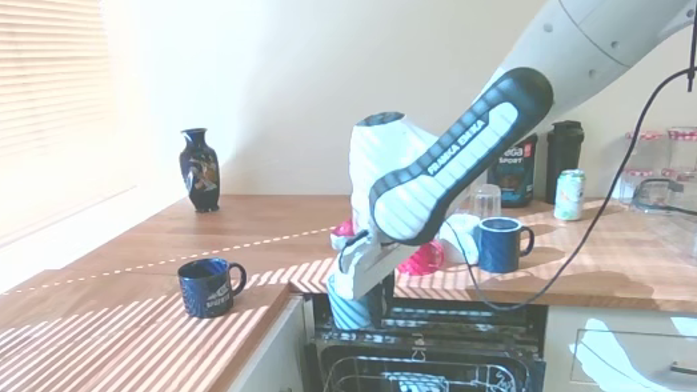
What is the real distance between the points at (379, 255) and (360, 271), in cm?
5.2
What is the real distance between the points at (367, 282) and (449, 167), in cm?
26.1
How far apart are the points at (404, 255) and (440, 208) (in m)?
0.26
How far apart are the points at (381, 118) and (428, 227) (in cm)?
19.4
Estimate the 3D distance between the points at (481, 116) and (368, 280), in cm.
32.1
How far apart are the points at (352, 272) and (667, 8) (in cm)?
46.1
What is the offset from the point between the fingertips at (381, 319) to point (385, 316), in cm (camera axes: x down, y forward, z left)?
-0.5, -0.7, -0.6
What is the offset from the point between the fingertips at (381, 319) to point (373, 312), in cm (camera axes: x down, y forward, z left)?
-1.3, -1.5, 1.5
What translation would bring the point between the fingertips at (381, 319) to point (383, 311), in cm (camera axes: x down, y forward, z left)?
-1.6, -2.7, 0.1
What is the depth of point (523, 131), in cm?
54.7
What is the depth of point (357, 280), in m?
0.78
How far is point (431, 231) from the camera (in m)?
0.64
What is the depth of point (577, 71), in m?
0.53
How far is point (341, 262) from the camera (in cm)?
76.0
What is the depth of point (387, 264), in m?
0.83
